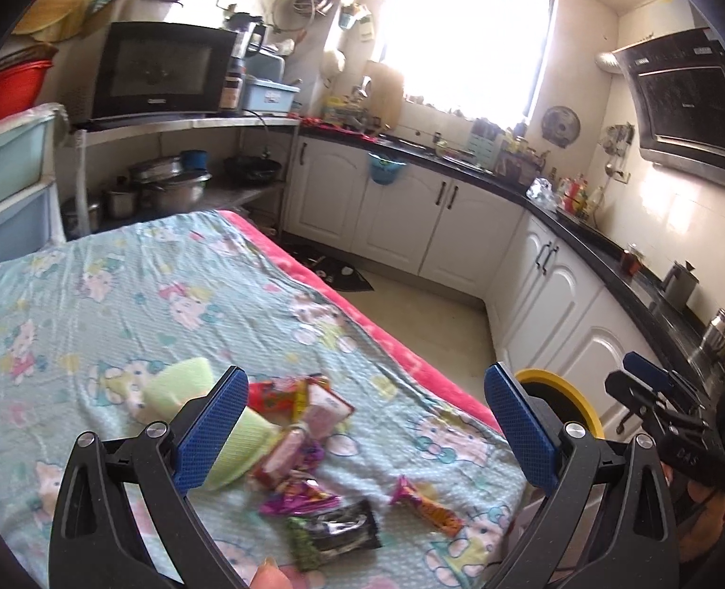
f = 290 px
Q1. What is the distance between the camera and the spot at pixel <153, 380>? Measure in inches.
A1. 8.6 inches, roughly.

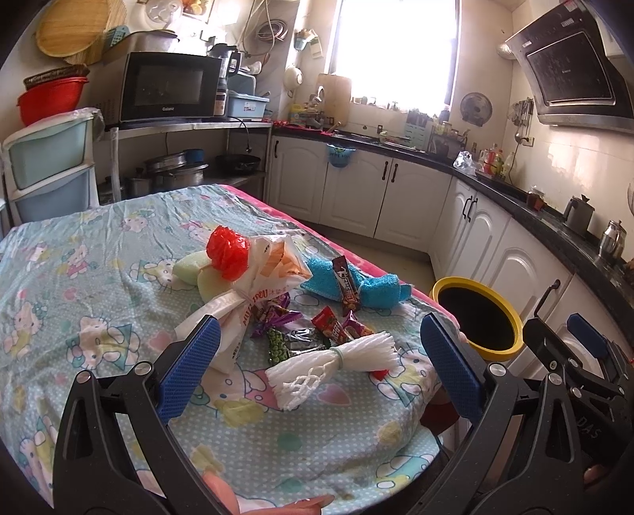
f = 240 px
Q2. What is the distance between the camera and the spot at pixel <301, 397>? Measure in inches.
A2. 6.9 inches, roughly.

